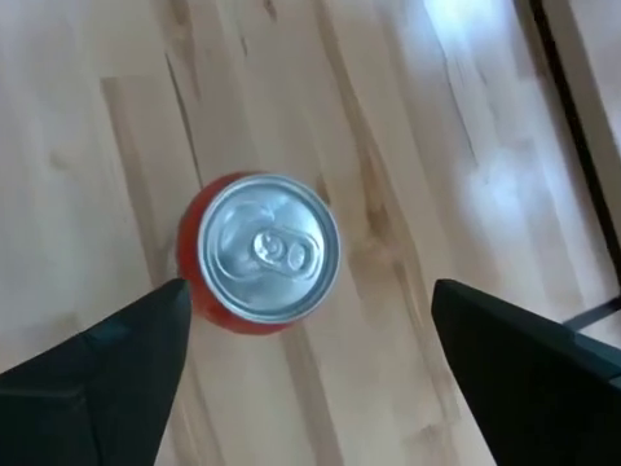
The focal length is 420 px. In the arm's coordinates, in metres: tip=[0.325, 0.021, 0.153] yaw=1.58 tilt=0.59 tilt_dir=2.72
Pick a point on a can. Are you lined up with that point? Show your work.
Can: at (258, 240)
Going straight down, the gripper lands at: (281, 300)
Gap right in the picture: about -0.009 m
Gap up in the picture: about 0.021 m
Picture right, in the arm's axes = (cos(yaw), sin(yaw)) = (cos(1.58), sin(1.58)) = (-0.009, 1.000)
Picture up, in the arm's axes = (-sin(yaw), cos(yaw)) = (-1.000, -0.009)
Move = gap right * picture right + gap up * picture up = -0.009 * (-0.009, 1.000) + 0.021 * (-1.000, -0.009) = (-0.021, -0.009) m
Target = tip + move = (0.325, 0.021) + (-0.021, -0.009) = (0.304, 0.012) m
Length of the move = sqrt((-0.021)^2 + (-0.009)^2) = 0.023 m
Lined up (within 0.02 m)? 0.023 >= 0.02, so no
